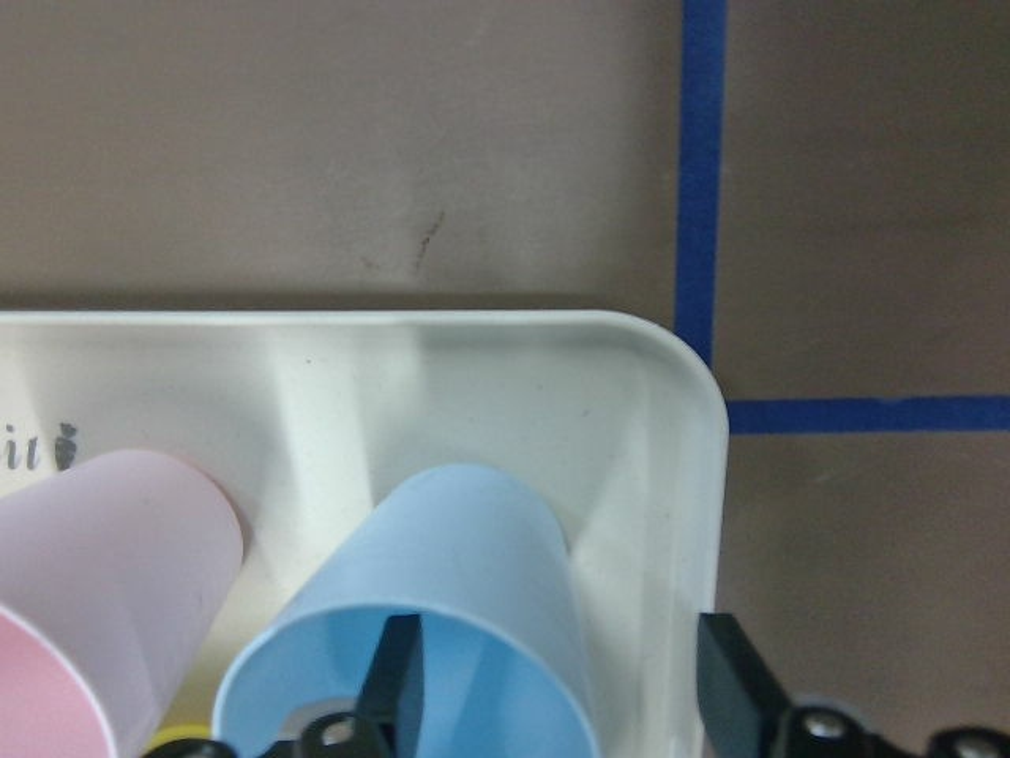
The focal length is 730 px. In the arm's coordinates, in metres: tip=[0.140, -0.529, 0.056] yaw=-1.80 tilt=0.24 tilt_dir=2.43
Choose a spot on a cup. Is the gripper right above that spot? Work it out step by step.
Cup: at (120, 548)
Spot straight below the gripper: (565, 644)
Offset right in the image ≈ -0.105 m
Offset up in the image ≈ 0.015 m
Image right, in the arm's axes = (cos(yaw), sin(yaw)) = (cos(-1.80), sin(-1.80)) = (-0.227, -0.974)
Image up, in the arm's axes = (-sin(yaw), cos(yaw)) = (0.974, -0.227)
Move = offset right · image right + offset up · image up = -0.105 · (-0.227, -0.974) + 0.015 · (0.974, -0.227) = (0.038, 0.099) m
New position = tip + move = (0.140, -0.529) + (0.038, 0.099) = (0.178, -0.430) m
Length of the move = √(0.038² + 0.099²) = 0.106 m
Lined up (within 0.02 m)? 0.106 ≥ 0.02, so no
